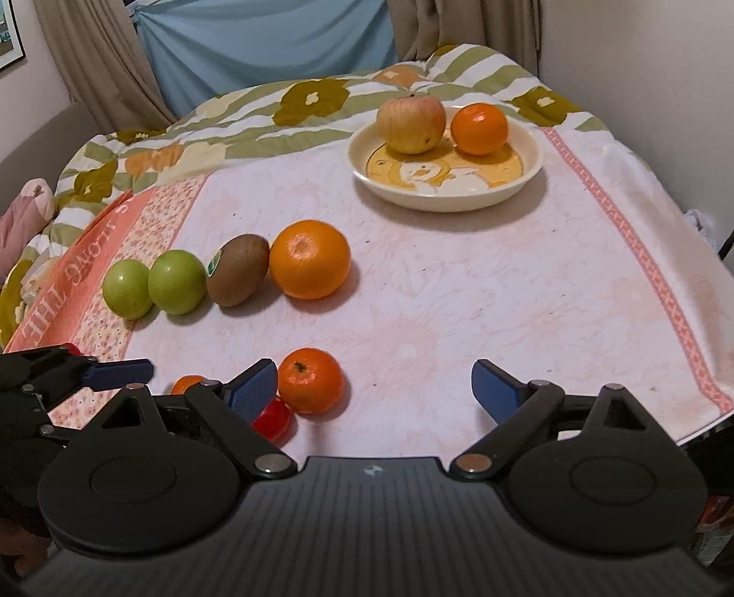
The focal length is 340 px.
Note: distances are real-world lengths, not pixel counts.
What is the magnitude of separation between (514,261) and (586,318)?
7.0cm

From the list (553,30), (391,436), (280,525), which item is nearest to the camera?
(280,525)

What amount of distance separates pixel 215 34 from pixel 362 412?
66.32 inches

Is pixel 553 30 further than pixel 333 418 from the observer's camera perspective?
Yes

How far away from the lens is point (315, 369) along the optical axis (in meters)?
0.181

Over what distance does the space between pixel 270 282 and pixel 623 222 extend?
0.320 meters

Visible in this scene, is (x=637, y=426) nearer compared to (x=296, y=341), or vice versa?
(x=637, y=426)

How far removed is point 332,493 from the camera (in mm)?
49

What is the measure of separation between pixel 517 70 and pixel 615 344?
1.059m

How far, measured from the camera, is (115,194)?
2.792ft

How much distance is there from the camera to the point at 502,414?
0.350 feet

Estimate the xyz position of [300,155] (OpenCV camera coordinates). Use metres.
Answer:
(-0.089, -0.161, 0.404)

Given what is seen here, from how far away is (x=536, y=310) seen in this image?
0.696 ft

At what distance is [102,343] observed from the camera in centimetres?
25.5

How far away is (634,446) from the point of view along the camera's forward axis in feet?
0.163

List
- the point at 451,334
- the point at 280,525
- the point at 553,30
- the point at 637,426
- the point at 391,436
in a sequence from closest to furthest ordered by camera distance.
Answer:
1. the point at 280,525
2. the point at 637,426
3. the point at 391,436
4. the point at 451,334
5. the point at 553,30

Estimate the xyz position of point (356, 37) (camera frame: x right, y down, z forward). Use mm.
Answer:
(-69, -1098, 1241)

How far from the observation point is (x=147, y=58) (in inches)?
43.80

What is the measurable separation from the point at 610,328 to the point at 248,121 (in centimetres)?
110.0

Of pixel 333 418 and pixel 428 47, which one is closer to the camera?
pixel 333 418

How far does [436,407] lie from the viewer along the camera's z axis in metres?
0.183

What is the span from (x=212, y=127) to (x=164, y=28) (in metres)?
0.792

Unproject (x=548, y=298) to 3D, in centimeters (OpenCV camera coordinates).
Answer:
(12.4, 1.0, 21.6)
